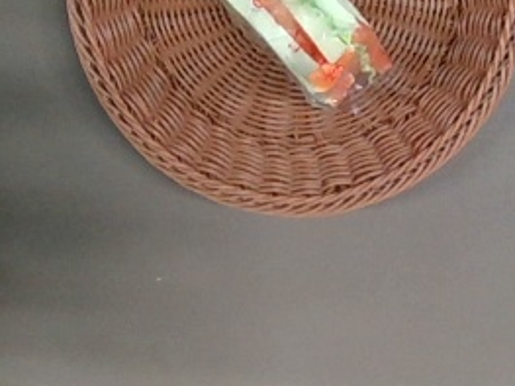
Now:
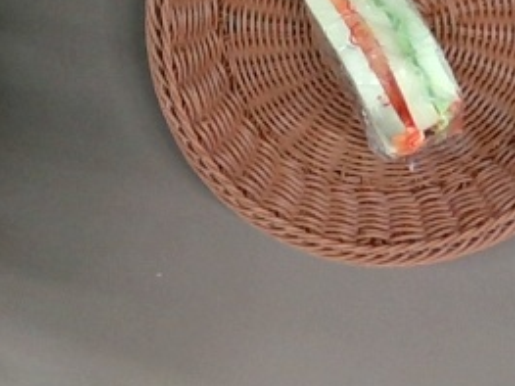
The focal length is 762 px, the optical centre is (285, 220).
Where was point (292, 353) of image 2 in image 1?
[302, 321]
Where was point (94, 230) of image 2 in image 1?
[89, 252]
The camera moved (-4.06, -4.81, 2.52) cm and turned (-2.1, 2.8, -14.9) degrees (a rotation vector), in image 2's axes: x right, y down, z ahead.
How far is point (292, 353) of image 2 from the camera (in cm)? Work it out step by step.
Same point in image 1: (302, 321)
Lens distortion: small
With the camera's turn undone = (302, 321) rotated by (2.1, -2.8, 14.9) degrees = (242, 289)
Parallax in y = 289 - 353 = -64 px
Pixels from centre = 289 - 220 = 69 px
Depth = (focal length · move down - pixels from centre · move ahead) / parallax = (762 · (-4.81) - 69 · 2.52) / (-64) = (-3665.22 - 173.88) / (-64) = -3839.1 / (-64) = 60.0 cm
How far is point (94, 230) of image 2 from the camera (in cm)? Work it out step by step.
Same point in image 1: (89, 252)
Lens distortion: small
With the camera's turn undone = (89, 252) rotated by (2.1, -2.8, 14.9) degrees = (51, 168)
Parallax in y = 168 - 230 = -62 px
Pixels from centre = 168 - 220 = -52 px
Depth = (focal length · move down - pixels from centre · move ahead) / parallax = (762 · (-4.81) - (-52) · 2.52) / (-62) = (-3665.22 - (-131.04)) / (-62) = -3534.18 / (-62) = 57.0 cm
